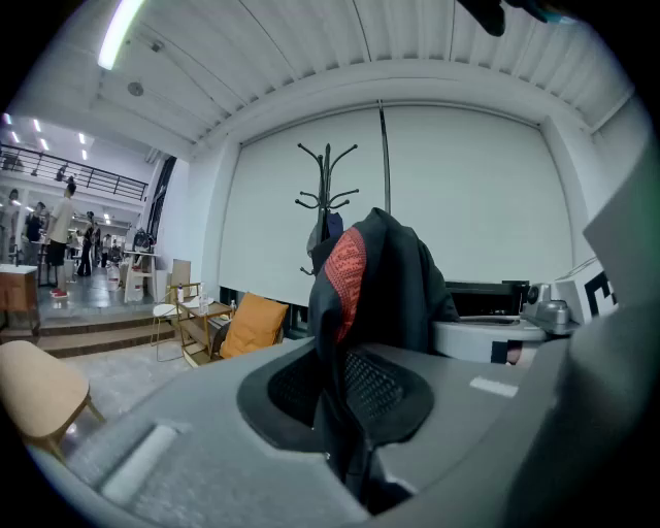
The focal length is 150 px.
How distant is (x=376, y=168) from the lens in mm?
1052

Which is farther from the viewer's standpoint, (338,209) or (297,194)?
(297,194)

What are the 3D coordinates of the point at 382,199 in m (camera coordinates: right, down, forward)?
(0.367, -0.442, 1.030)

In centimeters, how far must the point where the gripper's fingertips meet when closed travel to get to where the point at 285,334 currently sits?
145.0

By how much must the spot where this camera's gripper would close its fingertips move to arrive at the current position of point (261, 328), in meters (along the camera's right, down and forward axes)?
(-0.454, 0.381, 0.808)

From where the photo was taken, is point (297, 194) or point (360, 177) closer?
point (360, 177)

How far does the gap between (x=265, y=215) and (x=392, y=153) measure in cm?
122.3

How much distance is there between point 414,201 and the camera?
0.953 m

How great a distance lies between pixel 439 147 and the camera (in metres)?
0.889

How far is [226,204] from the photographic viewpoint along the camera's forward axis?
1.604m

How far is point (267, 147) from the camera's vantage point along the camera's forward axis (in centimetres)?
147.1

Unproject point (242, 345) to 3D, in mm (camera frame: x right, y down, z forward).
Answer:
(-576, 557, 876)

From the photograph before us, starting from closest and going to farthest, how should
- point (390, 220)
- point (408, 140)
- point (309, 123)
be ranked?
point (390, 220)
point (408, 140)
point (309, 123)

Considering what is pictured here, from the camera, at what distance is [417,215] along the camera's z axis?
0.942 m

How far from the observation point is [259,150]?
1516mm

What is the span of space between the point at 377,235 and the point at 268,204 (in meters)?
1.510

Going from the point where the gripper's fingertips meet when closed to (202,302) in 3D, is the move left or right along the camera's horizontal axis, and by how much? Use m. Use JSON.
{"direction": "left", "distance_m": 0.932}

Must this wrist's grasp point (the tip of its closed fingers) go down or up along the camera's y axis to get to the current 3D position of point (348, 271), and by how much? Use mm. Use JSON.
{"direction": "up", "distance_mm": 47}

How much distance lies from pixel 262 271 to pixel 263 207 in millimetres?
620

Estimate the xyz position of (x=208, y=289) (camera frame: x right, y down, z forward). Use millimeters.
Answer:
(-1386, 315, 1503)

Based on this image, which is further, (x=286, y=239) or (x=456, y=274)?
(x=286, y=239)

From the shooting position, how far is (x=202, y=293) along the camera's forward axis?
0.939 meters

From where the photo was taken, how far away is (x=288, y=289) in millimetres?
1242

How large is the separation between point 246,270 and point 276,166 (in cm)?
109.4

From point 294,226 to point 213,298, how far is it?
4.356 ft

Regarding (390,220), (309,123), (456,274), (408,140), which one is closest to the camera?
(390,220)

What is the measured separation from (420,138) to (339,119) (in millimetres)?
780
